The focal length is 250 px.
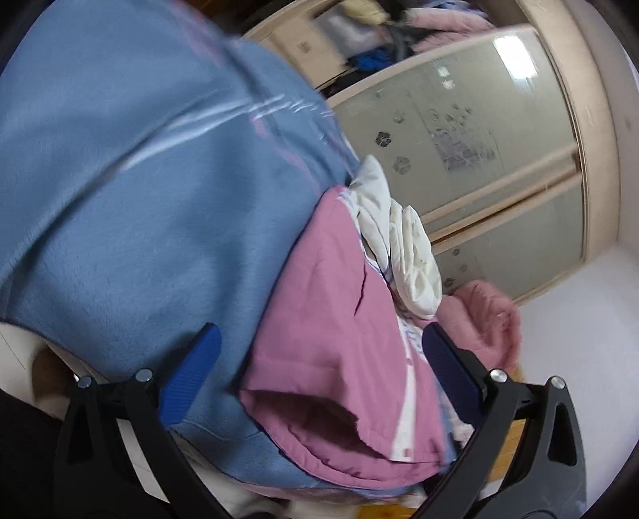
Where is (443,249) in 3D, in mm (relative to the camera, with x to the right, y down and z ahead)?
(740, -25, 1347)

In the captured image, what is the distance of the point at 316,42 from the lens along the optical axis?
0.904m

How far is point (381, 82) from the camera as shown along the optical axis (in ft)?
3.076

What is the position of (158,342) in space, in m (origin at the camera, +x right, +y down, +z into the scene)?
(-0.077, 0.042, 0.093)

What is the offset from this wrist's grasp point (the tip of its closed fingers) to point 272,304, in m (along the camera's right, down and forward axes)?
(-0.028, -0.005, 0.010)

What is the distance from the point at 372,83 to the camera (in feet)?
3.089

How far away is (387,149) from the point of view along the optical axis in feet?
3.675

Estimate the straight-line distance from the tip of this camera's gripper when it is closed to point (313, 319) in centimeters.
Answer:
1.5

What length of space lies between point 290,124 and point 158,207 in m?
0.242

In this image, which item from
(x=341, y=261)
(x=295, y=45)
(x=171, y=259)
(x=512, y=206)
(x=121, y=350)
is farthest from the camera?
(x=512, y=206)

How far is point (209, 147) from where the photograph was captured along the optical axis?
150 mm

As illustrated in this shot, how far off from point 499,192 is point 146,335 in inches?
62.17

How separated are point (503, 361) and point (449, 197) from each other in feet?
3.231

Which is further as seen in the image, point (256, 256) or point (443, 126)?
point (443, 126)

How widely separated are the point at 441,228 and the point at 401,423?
4.187 ft

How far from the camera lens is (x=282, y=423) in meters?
0.131

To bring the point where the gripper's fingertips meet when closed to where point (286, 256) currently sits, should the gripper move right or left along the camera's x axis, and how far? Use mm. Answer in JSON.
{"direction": "left", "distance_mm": 23}

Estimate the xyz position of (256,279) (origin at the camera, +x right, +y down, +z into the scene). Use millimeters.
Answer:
(-36, 14, 134)

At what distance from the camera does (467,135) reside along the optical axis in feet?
3.251

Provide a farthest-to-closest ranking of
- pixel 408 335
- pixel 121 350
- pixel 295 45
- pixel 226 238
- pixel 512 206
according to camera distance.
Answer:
pixel 512 206 > pixel 295 45 > pixel 408 335 > pixel 226 238 > pixel 121 350

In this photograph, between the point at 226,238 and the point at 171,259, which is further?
the point at 226,238

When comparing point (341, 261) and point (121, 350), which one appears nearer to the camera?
point (121, 350)

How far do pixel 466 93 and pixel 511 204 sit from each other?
0.722m

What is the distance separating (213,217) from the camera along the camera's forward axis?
0.446 ft

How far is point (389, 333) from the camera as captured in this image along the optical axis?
0.296 metres

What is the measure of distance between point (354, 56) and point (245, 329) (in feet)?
4.268

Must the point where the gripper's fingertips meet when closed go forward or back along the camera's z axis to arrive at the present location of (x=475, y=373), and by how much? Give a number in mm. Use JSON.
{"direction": "back", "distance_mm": 63}
